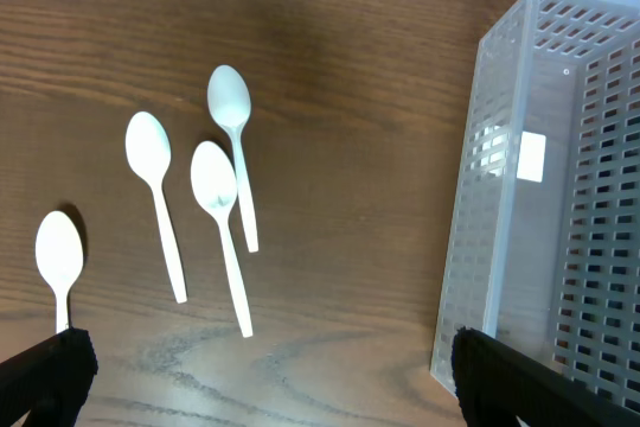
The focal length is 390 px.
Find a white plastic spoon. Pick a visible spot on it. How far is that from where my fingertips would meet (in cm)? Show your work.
Where the fingertips would meet: pixel (264, 350), depth: about 9.5 cm
White plastic spoon: pixel (230, 106), depth: about 33.7 cm
Forward = object depth - fingertip depth = 33.7 - 9.5 = 24.2 cm
Right of the fingertips: about -3.2 cm
Down from the fingertips: about -12.8 cm
Distance = sqrt(forward^2 + right^2 + down^2) = sqrt(24.2^2 + (-3.2)^2 + (-12.8)^2) = 27.6 cm
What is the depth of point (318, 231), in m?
0.341
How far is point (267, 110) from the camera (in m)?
0.347
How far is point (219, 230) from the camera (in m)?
0.335
